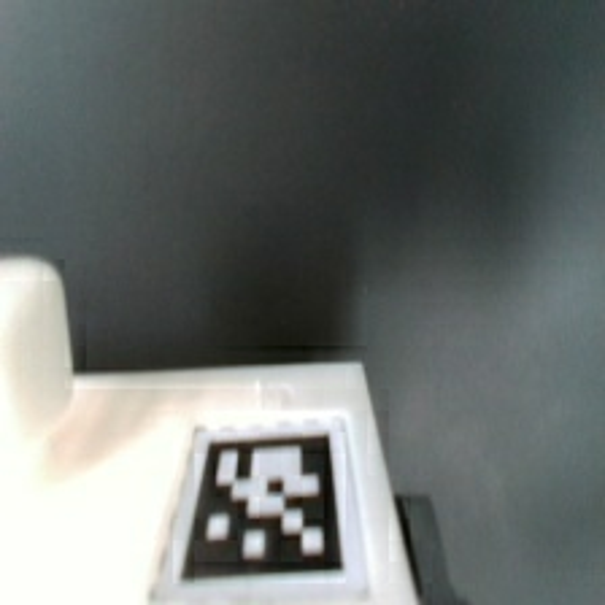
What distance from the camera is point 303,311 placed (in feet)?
0.345

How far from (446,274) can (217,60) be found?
60mm

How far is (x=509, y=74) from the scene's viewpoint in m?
0.095

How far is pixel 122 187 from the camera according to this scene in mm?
99

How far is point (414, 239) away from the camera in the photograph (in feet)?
0.335

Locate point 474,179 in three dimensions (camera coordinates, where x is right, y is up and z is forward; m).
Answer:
(0.039, 0.015, 0.099)

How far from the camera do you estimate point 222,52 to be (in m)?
0.094

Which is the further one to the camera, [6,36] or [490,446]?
[490,446]

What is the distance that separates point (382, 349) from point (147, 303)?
0.191 feet

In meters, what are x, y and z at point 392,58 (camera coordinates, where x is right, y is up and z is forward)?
(0.019, 0.030, 0.094)

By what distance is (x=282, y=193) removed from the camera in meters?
0.099

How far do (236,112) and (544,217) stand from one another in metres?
0.073

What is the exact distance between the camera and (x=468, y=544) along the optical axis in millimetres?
119

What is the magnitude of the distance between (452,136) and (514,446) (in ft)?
0.166

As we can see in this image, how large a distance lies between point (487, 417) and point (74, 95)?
109 mm

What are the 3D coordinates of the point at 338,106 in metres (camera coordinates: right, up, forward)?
(0.007, 0.024, 0.096)

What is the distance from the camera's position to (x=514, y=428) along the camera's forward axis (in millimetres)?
112

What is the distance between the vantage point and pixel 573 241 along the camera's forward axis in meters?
0.103
